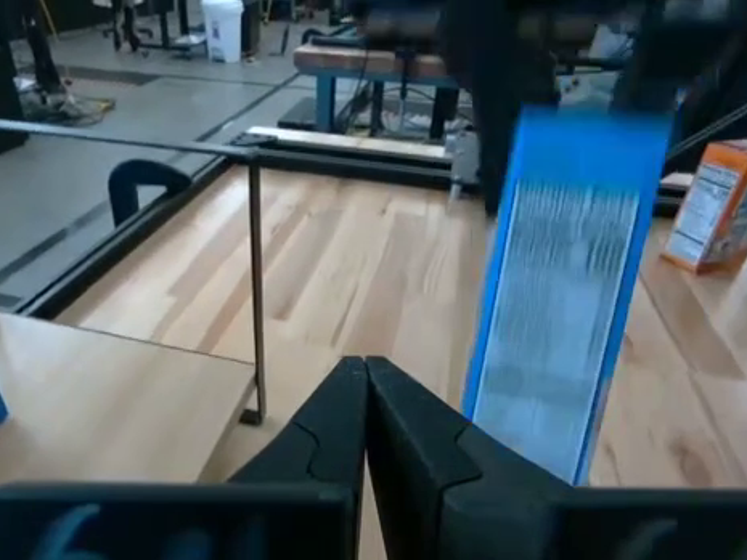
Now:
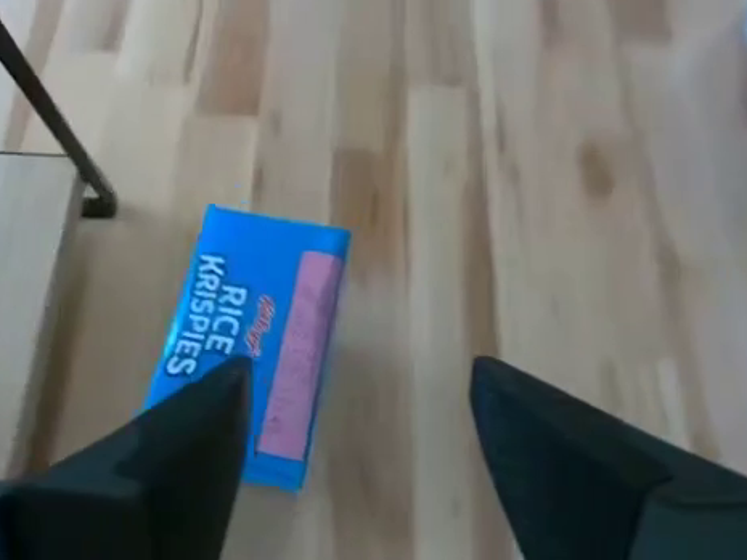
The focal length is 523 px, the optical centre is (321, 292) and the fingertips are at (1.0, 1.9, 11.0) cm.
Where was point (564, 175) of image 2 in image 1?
[659, 460]
